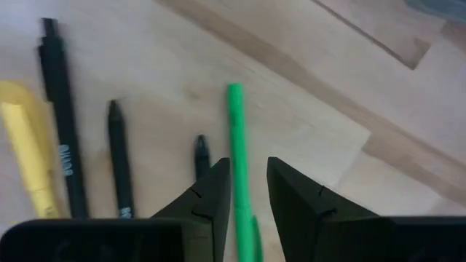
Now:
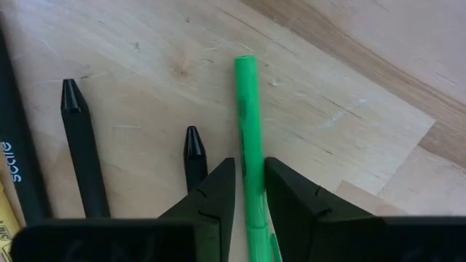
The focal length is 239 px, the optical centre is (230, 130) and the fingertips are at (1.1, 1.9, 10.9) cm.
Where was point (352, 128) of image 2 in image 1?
[314, 136]
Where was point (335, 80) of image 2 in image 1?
[301, 103]
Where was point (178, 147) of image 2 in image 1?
[189, 149]
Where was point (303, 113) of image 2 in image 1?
[279, 126]
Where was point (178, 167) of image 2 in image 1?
[189, 163]
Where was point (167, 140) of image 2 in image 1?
[181, 145]
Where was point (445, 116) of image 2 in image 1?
[379, 130]
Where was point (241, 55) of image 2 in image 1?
[233, 83]
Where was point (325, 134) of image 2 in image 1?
[294, 140]
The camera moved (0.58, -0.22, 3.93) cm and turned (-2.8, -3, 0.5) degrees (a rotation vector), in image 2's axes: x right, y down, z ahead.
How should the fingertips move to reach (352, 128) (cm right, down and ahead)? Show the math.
Match in image 1: (314, 136)
Lens distortion: small
Corrected for the turn = (314, 136) rotated by (2.8, 3, -0.5) degrees = (328, 124)
Disparity in x = 328 - 352 = -24 px
Pixels from centre = 328 - 230 = 98 px
Depth = (focal length × move right - pixels from centre × move ahead) / disparity = (239 × 0.58 - 98 × 3.93) / (-24) = (138.62 - 385.14) / (-24) = -246.52 / (-24) = 10.3 cm
Right of the camera = (x - centre x) × depth / focal length = (352 - 230) × 10.3 / 239 = 5.3 cm
Down from the camera = (y - centre y) × depth / focal length = (128 - 130) × 10.3 / 239 = -0.1 cm
From the fingertips = (right, down, depth) - fingertips = (5.3, -0.1, 10.3) - (1.1, 1.9, 10.9) = (4.2, -2.0, -0.6) cm
Is that point where the fingertips would close? no
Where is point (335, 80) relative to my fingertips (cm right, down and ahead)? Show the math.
Match in image 1: (301, 103)
Lens distortion: small
Corrected for the turn = (301, 103) rotated by (2.8, 3, -0.5) degrees = (315, 90)
Disparity in x = 315 - 335 = -20 px
Pixels from centre = 315 - 230 = 85 px
Depth = (focal length × move right - pixels from centre × move ahead) / disparity = (239 × 0.58 - 85 × 3.93) / (-20) = (138.62 - 334.05) / (-20) = -195.43 / (-20) = 9.8 cm
Right of the camera = (x - centre x) × depth / focal length = (335 - 230) × 9.8 / 239 = 4.3 cm
Down from the camera = (y - centre y) × depth / focal length = (80 - 130) × 9.8 / 239 = -2.1 cm
From the fingertips = (right, down, depth) - fingertips = (4.3, -2.1, 9.8) - (1.1, 1.9, 10.9) = (3.2, -4.0, -1.1) cm
Is that point where the fingertips would close? no
